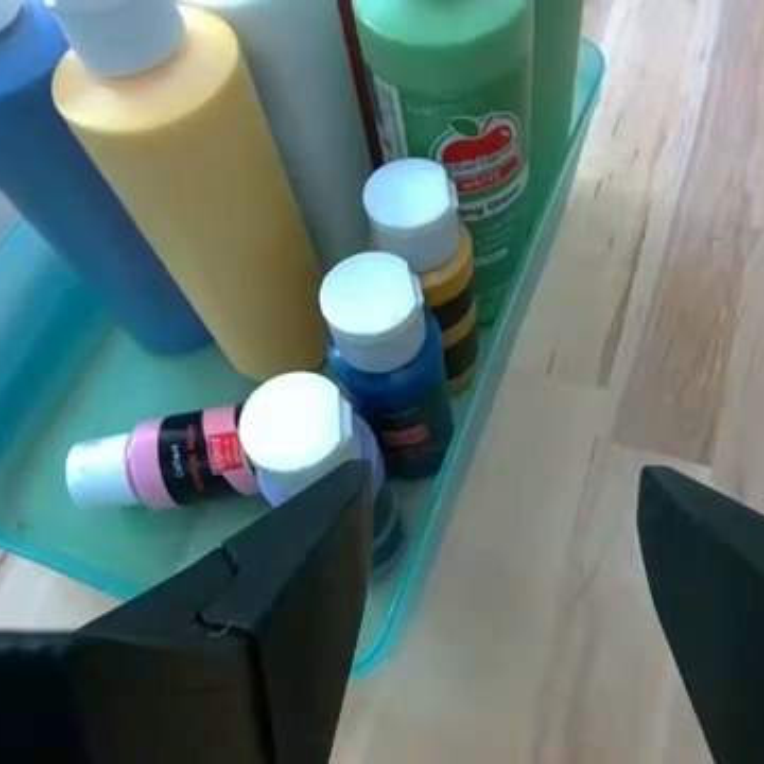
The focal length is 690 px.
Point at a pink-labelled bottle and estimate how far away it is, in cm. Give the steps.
Position in the image: (175, 463)
Opposite edges: (151, 420), (166, 508)
Size in pixels = sqrt((166 - 151)^2 + (508 - 420)^2) = 89 px
Real size ≈ 3.1 cm
Depth = focal length * real size / size in pixels = 690 * 3.1 / 89 = 24.0 cm
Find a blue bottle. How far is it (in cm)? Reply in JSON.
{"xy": [387, 363], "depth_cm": 18.8}
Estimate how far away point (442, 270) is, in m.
0.209
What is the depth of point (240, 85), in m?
0.178
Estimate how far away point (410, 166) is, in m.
0.198
